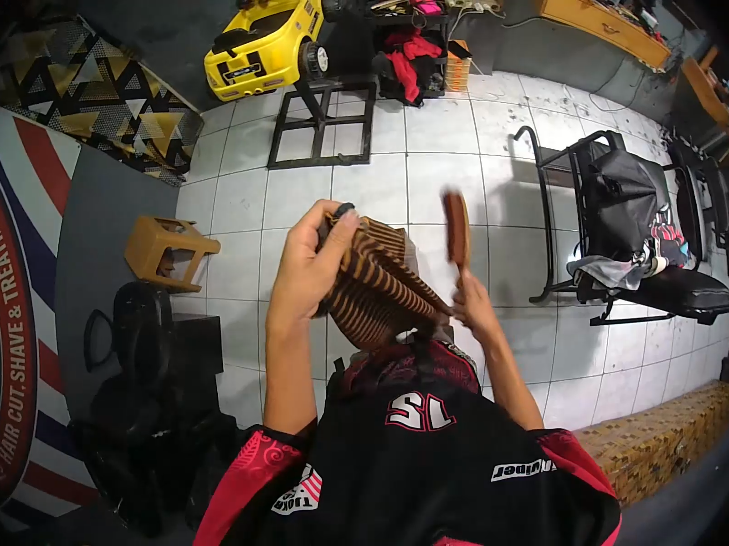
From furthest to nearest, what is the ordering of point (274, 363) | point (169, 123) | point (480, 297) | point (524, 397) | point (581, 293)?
point (169, 123), point (581, 293), point (480, 297), point (524, 397), point (274, 363)

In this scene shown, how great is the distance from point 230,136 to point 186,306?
1.22 metres

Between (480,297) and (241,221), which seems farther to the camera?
(241,221)

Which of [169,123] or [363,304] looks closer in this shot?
[363,304]

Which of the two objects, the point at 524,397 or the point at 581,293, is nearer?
the point at 524,397

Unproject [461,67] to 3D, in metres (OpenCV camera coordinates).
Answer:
(0.526, -1.104, 1.130)

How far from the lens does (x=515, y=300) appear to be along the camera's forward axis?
122.1cm

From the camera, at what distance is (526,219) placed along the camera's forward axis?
121.7 centimetres

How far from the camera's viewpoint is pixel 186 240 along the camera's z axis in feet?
4.25

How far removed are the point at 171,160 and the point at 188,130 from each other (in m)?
0.26

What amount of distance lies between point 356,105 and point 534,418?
165.8 cm

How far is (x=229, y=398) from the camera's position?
4.859 feet

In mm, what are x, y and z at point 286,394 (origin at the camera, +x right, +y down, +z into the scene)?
(-86, 134, 279)

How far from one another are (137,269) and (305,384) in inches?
53.22

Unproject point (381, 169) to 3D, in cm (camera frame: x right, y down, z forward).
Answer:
(9.1, -53.6, 138.4)

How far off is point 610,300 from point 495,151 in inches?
39.58

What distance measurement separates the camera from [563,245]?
3.828 feet

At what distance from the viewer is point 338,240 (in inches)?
10.02

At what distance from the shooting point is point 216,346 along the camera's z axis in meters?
1.42

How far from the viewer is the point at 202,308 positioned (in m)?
1.52

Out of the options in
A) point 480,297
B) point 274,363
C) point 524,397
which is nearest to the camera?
point 274,363

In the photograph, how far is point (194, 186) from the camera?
1641 millimetres

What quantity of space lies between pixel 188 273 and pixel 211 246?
21.1 cm
